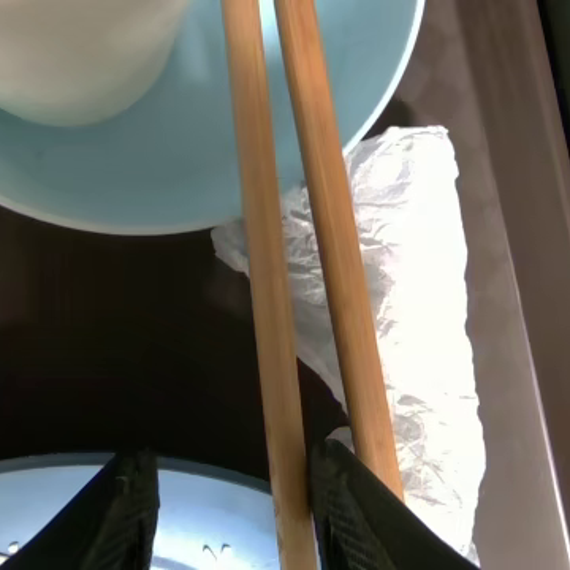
the wooden chopsticks at x=263, y=317 separation from fingertips (mm) = 29
vertical error from the gripper axis to the light-blue dish at x=114, y=159, wrist view (mm; use signs: + is down) = -43
the light-blue dish at x=114, y=159 horizontal offset from tool tip (mm; use signs: + is right) = -29
the silvery scrap at x=414, y=285 offset from gripper (L/R) (mm; count right as positive) = 43
the light-blue dish at x=114, y=159 z-depth (mm) = 135
lens-to-silvery scrap at x=414, y=285 distance (mm) = 117
